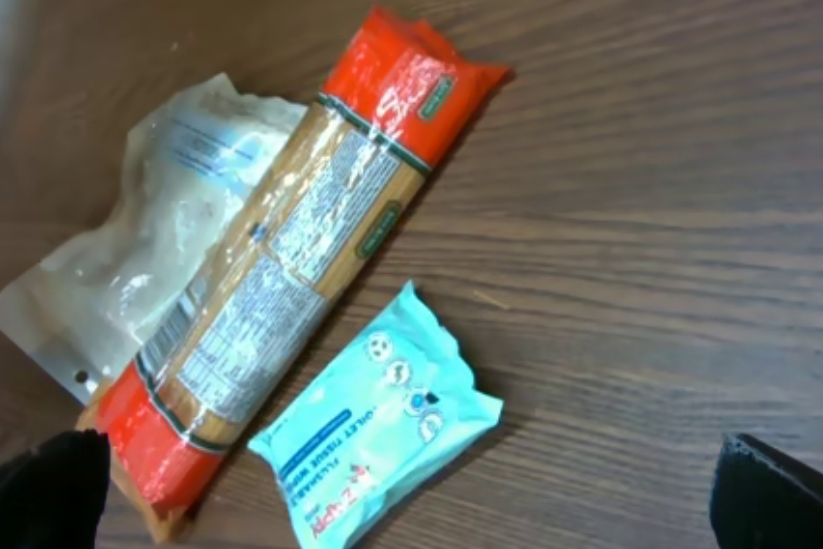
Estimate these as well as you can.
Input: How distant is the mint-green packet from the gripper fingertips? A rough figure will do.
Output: 183 millimeters
